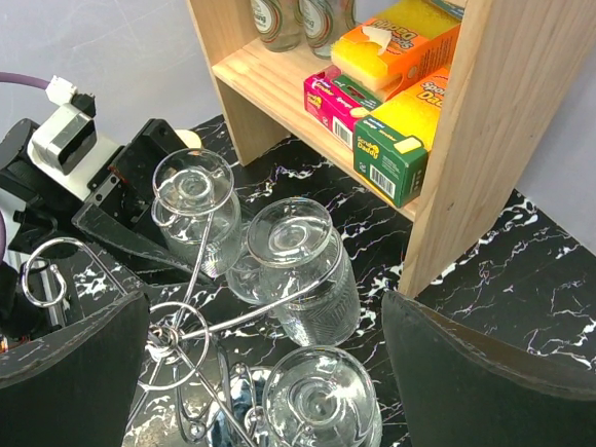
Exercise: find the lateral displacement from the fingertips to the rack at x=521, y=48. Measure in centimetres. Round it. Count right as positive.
17
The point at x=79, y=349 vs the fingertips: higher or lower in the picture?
lower
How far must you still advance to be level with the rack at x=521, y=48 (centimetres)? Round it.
20
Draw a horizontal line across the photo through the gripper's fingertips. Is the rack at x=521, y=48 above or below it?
above
